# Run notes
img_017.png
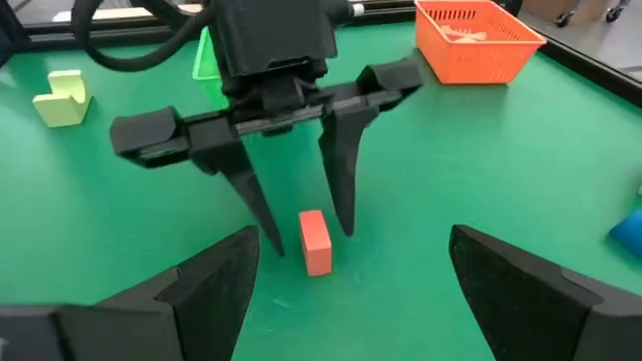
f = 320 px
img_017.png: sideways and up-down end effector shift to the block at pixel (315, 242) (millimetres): 14 to the left, 46 down
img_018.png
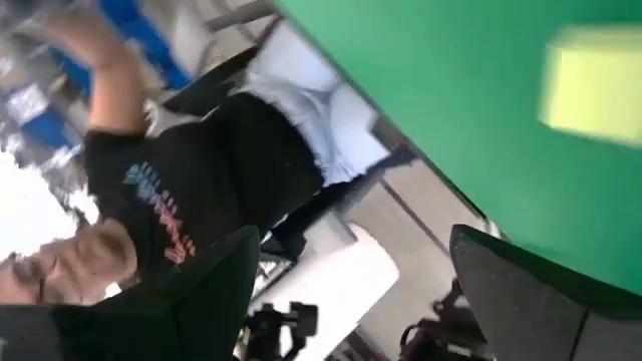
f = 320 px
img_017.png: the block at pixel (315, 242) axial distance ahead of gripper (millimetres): 73
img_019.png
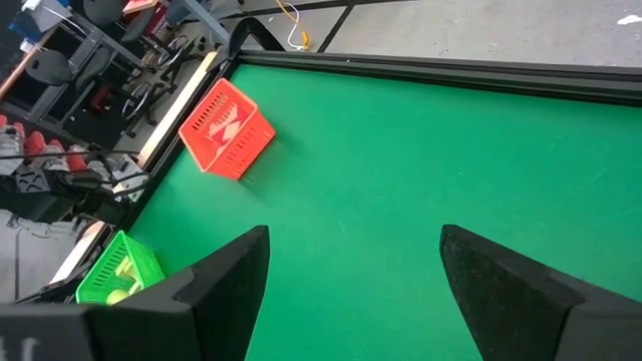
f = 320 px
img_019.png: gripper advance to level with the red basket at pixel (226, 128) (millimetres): 379
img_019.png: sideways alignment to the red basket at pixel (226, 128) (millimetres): 153 to the left
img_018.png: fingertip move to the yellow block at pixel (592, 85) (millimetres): 76 to the right, 49 up, 10 forward
